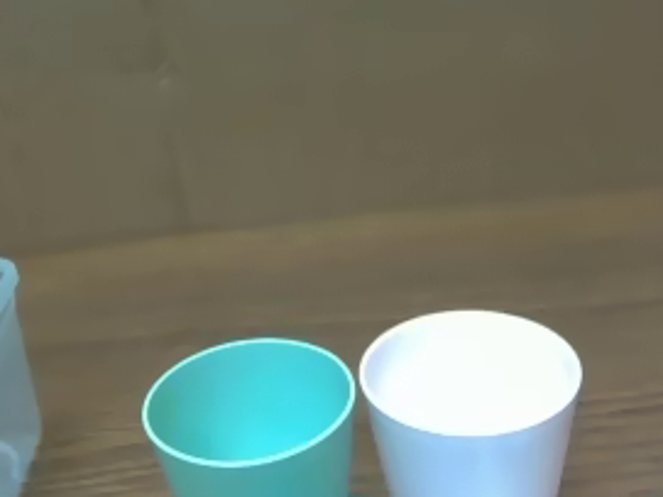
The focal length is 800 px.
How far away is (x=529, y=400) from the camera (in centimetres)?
31.6

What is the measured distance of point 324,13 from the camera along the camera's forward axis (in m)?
0.56

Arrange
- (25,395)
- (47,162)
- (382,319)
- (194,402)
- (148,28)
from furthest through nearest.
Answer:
(47,162) > (148,28) > (382,319) > (25,395) > (194,402)

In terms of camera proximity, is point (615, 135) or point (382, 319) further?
point (615, 135)

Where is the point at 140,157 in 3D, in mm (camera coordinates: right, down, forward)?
(-148, -70, 601)

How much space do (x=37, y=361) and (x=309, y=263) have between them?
0.20 meters

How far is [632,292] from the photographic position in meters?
0.49

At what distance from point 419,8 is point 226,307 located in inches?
9.67

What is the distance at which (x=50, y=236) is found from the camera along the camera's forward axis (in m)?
0.63

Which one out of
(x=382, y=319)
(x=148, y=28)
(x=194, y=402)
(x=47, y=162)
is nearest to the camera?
(x=194, y=402)

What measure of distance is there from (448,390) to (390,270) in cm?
21.5

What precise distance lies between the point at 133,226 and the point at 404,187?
0.22 m

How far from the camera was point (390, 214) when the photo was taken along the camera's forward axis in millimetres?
624

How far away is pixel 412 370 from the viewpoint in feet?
1.06

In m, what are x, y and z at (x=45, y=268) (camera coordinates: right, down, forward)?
(-0.226, 0.015, 0.601)

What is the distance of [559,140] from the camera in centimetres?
60.9

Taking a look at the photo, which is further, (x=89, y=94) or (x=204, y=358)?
(x=89, y=94)

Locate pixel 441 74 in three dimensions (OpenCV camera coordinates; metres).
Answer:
(0.076, -0.124, 0.584)

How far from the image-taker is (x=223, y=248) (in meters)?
0.60

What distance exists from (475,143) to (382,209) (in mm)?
84

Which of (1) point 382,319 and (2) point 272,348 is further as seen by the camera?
(1) point 382,319

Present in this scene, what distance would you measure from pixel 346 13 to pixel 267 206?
0.514ft

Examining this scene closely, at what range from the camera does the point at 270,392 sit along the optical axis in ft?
1.08
